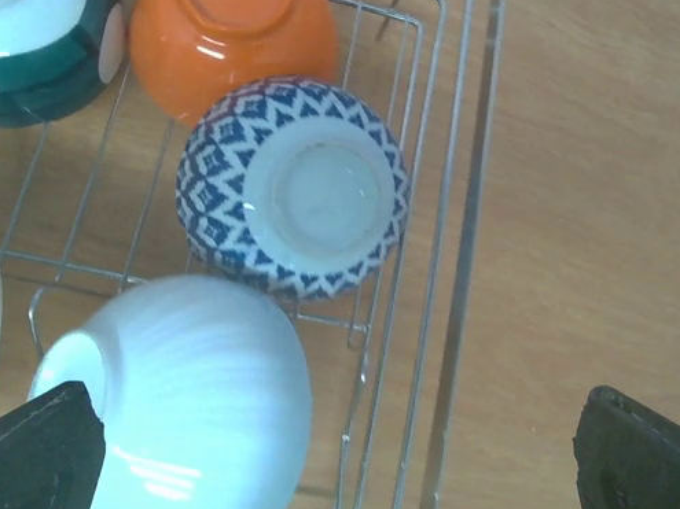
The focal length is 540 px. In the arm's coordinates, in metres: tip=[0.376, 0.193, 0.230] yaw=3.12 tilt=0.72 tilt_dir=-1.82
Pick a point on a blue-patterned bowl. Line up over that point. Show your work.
Blue-patterned bowl: pixel (291, 194)
Spot straight below the gripper: (283, 385)
Offset right in the picture: about 0.002 m
Offset up in the picture: about 0.077 m
Picture right, in the arm's axes = (cos(yaw), sin(yaw)) = (cos(3.12), sin(3.12)) = (-1.000, 0.022)
Picture up, in the arm's axes = (-sin(yaw), cos(yaw)) = (-0.022, -1.000)
Move = offset right * picture right + offset up * picture up = 0.002 * (-1.000, 0.022) + 0.077 * (-0.022, -1.000) = (-0.004, -0.077) m
Goal = tip + move = (0.376, 0.193) + (-0.004, -0.077) = (0.372, 0.116) m
Length of the move = sqrt((-0.004)^2 + (-0.077)^2) = 0.077 m
Lined up before moving (within 0.02 m)? 0.077 >= 0.02, so no
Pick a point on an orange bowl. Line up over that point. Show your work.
Orange bowl: pixel (231, 14)
Spot straight below the gripper: (283, 385)
Offset right in the picture: about -0.028 m
Offset up in the picture: about 0.170 m
Picture right, in the arm's axes = (cos(yaw), sin(yaw)) = (cos(3.12), sin(3.12)) = (-1.000, 0.022)
Picture up, in the arm's axes = (-sin(yaw), cos(yaw)) = (-0.022, -1.000)
Move = offset right * picture right + offset up * picture up = -0.028 * (-1.000, 0.022) + 0.170 * (-0.022, -1.000) = (0.024, -0.171) m
Goal = tip + move = (0.376, 0.193) + (0.024, -0.171) = (0.400, 0.022) m
Length of the move = sqrt(0.024^2 + (-0.171)^2) = 0.173 m
Lined up before moving (within 0.02 m)? 0.173 >= 0.02, so no
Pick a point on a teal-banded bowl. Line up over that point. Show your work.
Teal-banded bowl: pixel (14, 21)
Spot straight below the gripper: (283, 385)
Offset right in the picture: about -0.119 m
Offset up in the picture: about 0.151 m
Picture right, in the arm's axes = (cos(yaw), sin(yaw)) = (cos(3.12), sin(3.12)) = (-1.000, 0.022)
Picture up, in the arm's axes = (-sin(yaw), cos(yaw)) = (-0.022, -1.000)
Move = offset right * picture right + offset up * picture up = -0.119 * (-1.000, 0.022) + 0.151 * (-0.022, -1.000) = (0.116, -0.154) m
Goal = tip + move = (0.376, 0.193) + (0.116, -0.154) = (0.492, 0.039) m
Length of the move = sqrt(0.116^2 + (-0.154)^2) = 0.193 m
Lined up before moving (within 0.02 m)? 0.193 >= 0.02, so no
